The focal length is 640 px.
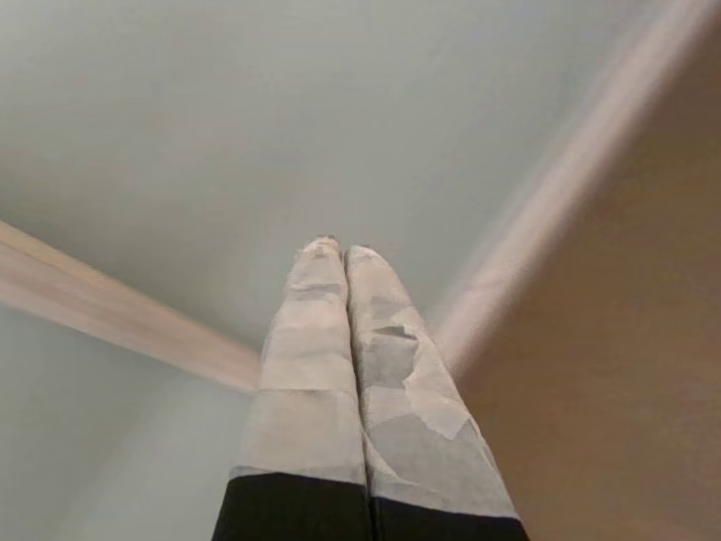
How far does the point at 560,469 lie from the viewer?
3.035 feet

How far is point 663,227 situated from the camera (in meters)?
1.022

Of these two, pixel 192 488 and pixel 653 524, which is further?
pixel 653 524

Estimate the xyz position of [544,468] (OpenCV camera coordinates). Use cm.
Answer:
(25.9, 28.2, 93.1)

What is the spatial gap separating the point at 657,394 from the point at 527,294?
0.227 metres

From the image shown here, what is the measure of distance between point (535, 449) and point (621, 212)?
39.3 cm

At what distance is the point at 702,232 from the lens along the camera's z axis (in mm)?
1001

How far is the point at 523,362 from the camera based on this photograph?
0.998 meters

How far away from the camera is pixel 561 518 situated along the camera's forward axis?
0.900 metres

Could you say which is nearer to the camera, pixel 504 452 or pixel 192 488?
pixel 192 488

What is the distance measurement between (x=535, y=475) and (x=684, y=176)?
51.0 centimetres

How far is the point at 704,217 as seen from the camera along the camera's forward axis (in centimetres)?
100.6

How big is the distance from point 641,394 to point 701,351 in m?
0.101

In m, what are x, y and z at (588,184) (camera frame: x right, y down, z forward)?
(0.347, -0.132, 1.040)

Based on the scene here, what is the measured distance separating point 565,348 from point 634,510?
0.778 feet

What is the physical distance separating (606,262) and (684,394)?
220mm

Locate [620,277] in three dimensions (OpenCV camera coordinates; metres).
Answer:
(0.385, 0.012, 1.009)

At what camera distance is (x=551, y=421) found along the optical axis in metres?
0.953

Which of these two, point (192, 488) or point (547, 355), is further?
point (547, 355)

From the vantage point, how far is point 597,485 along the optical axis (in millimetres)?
906

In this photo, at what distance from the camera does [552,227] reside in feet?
3.311
